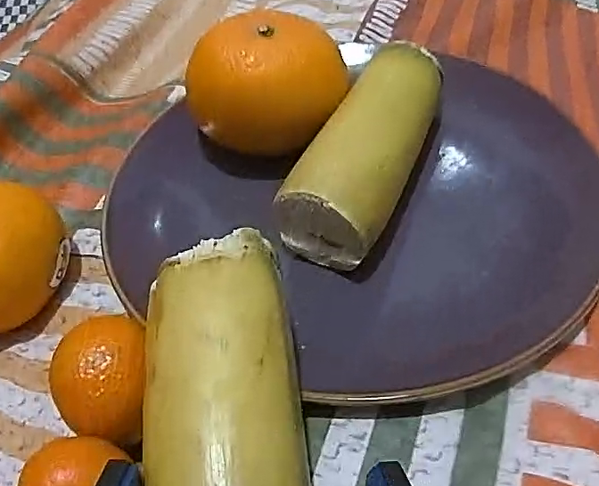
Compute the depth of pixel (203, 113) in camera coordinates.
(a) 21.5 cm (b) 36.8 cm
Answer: a
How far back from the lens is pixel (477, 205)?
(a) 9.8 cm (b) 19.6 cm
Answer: b
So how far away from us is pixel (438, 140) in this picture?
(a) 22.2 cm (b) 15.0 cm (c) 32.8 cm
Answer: a
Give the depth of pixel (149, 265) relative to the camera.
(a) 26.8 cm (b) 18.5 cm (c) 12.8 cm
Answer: b
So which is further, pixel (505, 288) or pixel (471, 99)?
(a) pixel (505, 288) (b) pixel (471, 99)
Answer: b
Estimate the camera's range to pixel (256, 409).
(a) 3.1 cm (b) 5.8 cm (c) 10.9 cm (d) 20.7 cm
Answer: c
